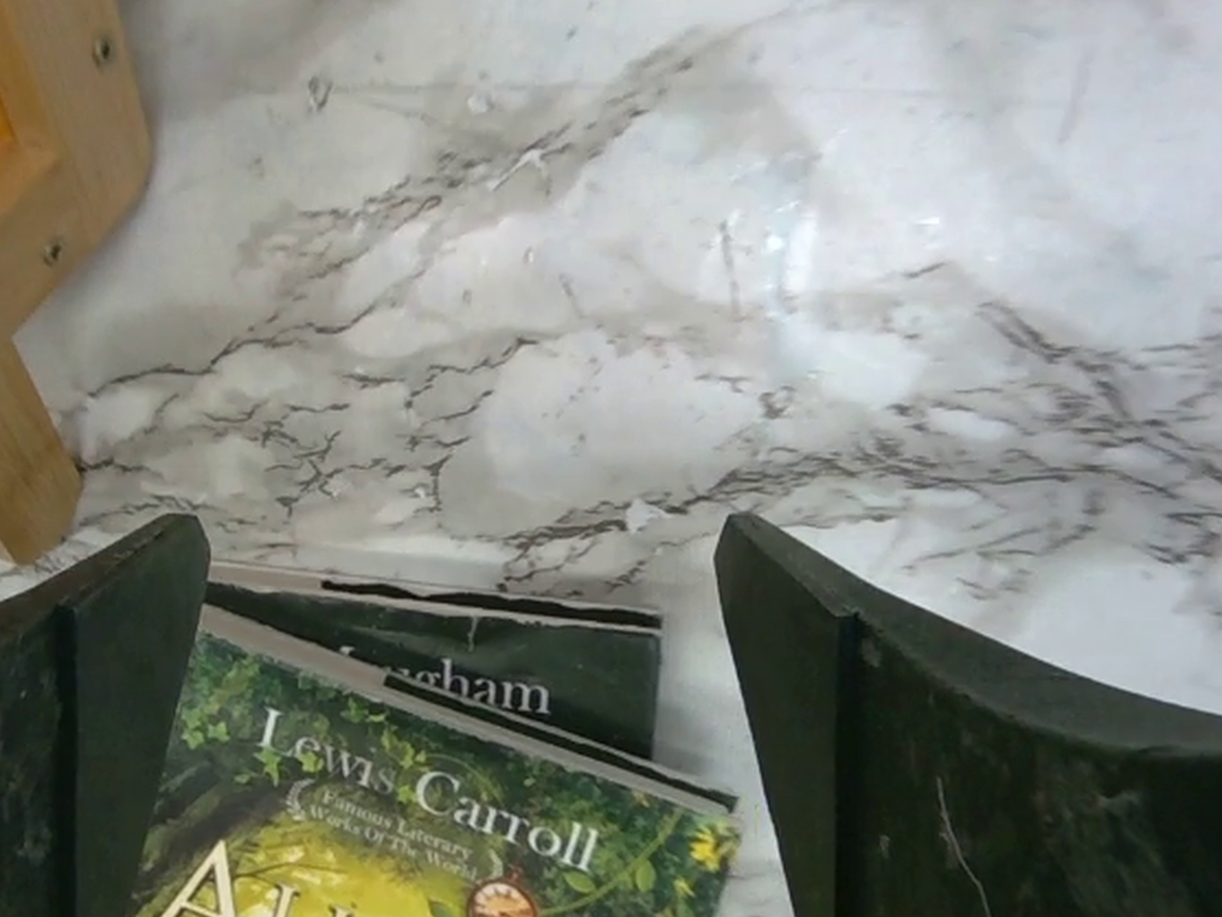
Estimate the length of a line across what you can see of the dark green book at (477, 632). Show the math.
Real size ≈ 10.7 cm
Opposite edges: (263, 568), (658, 686)
Apparent size = √((658 - 263)² + (686 - 568)²) = 412 px
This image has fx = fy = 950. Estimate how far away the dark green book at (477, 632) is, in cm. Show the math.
Distance = focal length · real size / apparent size = 950 · 10.7 / 412 = 24.7 cm
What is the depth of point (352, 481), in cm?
25.0
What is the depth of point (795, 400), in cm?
22.8
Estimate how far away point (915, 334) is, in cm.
22.2
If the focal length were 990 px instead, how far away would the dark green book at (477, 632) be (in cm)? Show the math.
Distance = focal length · real size / apparent size = 990 · 10.7 / 412 = 25.7 cm
